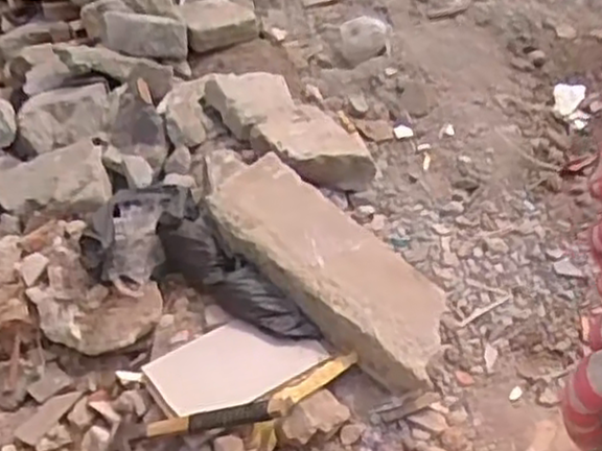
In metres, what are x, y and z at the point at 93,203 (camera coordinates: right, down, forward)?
(-0.519, -0.055, 2.009)

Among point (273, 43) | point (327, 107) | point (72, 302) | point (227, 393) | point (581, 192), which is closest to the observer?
point (227, 393)

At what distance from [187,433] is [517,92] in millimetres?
1511

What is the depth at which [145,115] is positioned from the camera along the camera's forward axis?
7.003 feet

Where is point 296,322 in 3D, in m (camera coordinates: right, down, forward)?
(-0.010, 0.203, 1.644)

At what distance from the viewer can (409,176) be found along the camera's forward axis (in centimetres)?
205.9

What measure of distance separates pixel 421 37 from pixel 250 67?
1.993 feet

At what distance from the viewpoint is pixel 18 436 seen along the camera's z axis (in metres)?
1.62

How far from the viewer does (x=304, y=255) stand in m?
1.73

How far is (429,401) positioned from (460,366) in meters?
0.11

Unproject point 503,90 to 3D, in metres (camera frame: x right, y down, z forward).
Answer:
(0.627, -0.418, 2.443)

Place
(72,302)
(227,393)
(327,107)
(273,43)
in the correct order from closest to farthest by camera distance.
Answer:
(227,393), (72,302), (327,107), (273,43)

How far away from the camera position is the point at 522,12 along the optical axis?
2751mm

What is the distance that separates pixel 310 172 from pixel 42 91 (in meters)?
0.91

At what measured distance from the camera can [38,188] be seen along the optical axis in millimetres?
2016

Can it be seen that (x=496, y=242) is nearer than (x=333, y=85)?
Yes

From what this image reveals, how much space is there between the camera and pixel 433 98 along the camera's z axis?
229.5 centimetres

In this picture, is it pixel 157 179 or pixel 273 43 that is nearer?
pixel 157 179

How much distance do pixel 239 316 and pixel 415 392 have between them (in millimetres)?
396

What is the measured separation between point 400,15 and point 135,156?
1.23 metres

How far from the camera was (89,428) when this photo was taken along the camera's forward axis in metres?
1.61

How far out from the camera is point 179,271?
1.75m

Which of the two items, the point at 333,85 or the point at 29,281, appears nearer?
the point at 29,281
